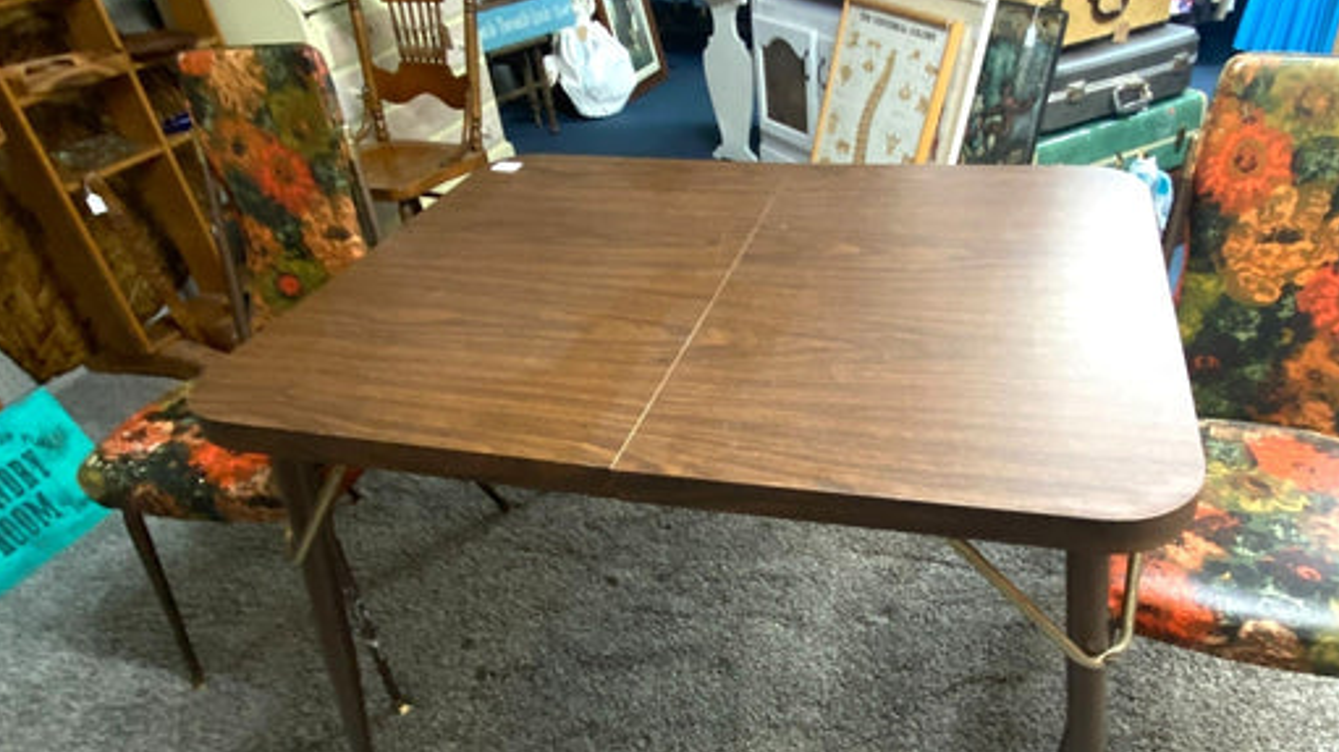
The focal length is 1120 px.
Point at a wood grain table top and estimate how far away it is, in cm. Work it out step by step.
Location: (753, 347)
Edges: (218, 362), (1177, 362)
Span in pixels = 1177 - 218 = 959 px
Real span ≈ 111.6 cm
Distance = focal length · real span / span in pixels = 1120 · 111.6 / 959 = 130.3 cm
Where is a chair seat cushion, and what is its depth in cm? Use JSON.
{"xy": [1311, 564], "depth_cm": 135.0}
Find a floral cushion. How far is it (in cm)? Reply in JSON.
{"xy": [1301, 229], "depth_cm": 154.2}
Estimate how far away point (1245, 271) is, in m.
1.578
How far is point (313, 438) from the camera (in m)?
1.229
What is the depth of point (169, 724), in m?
1.810
